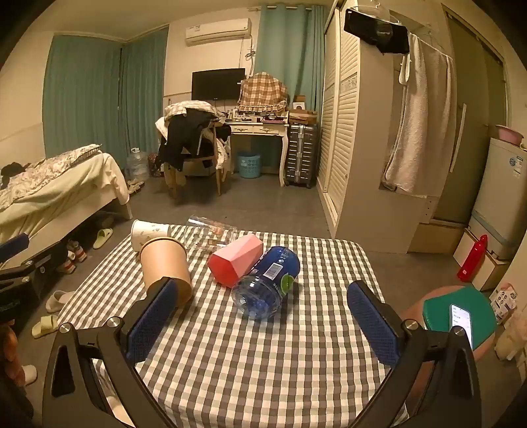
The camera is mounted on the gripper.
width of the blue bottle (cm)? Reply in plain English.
The width across the blue bottle works out to 6.0 centimeters.
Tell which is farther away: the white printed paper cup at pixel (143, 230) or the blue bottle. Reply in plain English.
For the white printed paper cup at pixel (143, 230) versus the blue bottle, the deeper object is the white printed paper cup.
